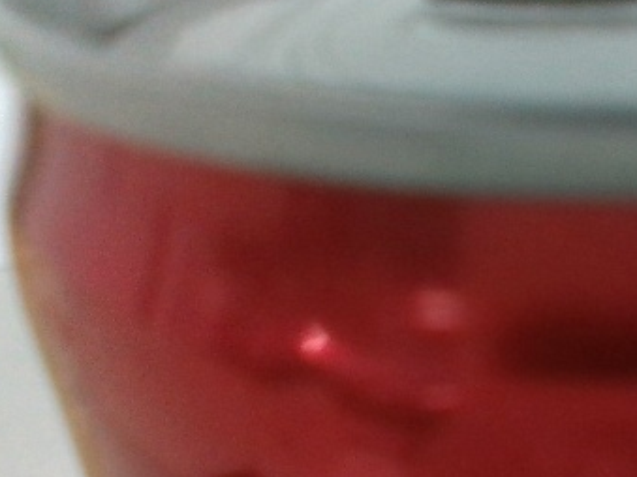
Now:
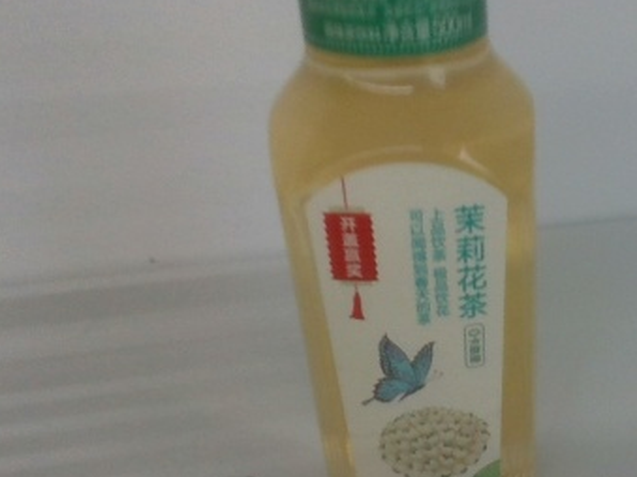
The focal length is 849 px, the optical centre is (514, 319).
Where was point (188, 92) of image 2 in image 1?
out of view
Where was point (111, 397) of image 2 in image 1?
out of view
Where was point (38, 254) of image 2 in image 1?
out of view
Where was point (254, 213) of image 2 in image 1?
out of view
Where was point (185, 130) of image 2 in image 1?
out of view
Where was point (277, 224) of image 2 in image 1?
out of view
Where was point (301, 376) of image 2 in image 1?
out of view
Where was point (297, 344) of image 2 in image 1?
out of view
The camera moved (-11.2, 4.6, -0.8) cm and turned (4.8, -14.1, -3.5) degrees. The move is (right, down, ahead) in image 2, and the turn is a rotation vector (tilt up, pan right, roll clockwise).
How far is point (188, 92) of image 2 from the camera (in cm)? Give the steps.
Match in image 1: out of view, so can't triangulate
Depth by eye ≈ 36.6 cm
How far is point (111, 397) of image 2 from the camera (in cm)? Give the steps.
Match in image 1: out of view, so can't triangulate
Depth by eye ≈ 32.3 cm
